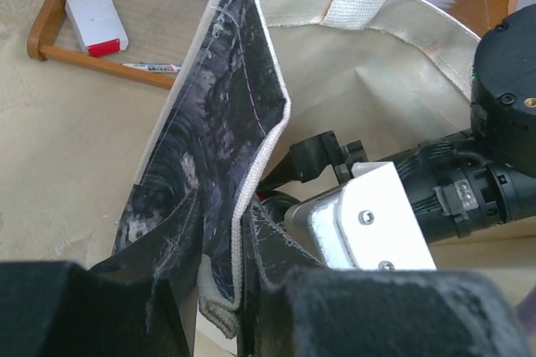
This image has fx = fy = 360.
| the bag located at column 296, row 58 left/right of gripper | right |
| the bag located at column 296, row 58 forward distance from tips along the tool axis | 4.1 inches |
